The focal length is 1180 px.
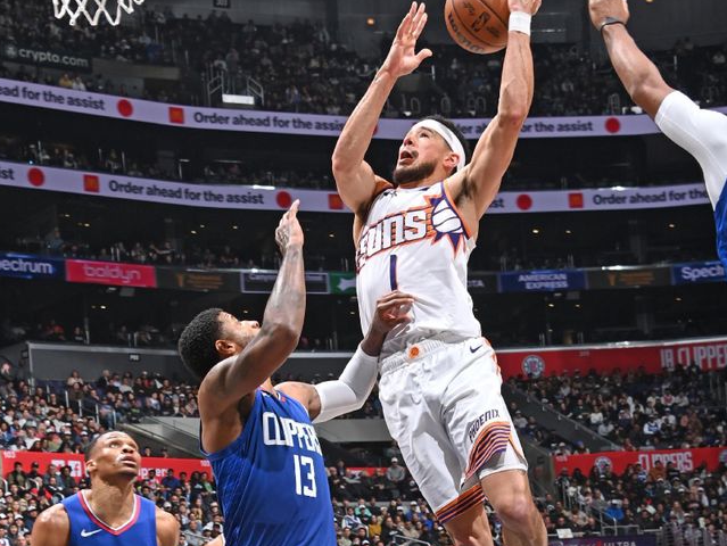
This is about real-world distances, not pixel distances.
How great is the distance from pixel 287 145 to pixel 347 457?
12865 mm

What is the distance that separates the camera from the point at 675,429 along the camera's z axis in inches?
1367

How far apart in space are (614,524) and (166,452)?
36.2 feet

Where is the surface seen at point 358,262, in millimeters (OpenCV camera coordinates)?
(-25, -59, 6458)

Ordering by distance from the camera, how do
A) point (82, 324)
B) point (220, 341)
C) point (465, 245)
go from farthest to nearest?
point (82, 324) > point (465, 245) > point (220, 341)

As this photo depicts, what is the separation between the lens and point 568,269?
131ft

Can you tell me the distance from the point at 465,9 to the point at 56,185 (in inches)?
1159

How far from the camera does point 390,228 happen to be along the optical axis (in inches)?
249

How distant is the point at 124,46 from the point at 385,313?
115 ft

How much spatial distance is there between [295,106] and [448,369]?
34.2 metres

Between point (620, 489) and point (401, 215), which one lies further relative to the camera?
point (620, 489)

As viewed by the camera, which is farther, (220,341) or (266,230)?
(266,230)

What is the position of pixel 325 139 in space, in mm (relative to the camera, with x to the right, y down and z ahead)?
(-1289, -4592, 40487)

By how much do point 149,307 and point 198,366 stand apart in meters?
33.8

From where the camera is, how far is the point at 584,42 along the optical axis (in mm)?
45201

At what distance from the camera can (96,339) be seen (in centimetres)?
3713

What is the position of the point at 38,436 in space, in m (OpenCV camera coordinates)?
(-6.78, 3.40, 24.72)

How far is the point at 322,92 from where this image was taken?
40.6 meters

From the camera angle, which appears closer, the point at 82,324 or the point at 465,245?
the point at 465,245

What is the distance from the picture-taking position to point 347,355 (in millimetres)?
38194

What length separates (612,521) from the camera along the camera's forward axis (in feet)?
95.8

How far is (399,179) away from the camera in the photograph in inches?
260

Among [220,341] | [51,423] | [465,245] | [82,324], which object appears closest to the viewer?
[220,341]
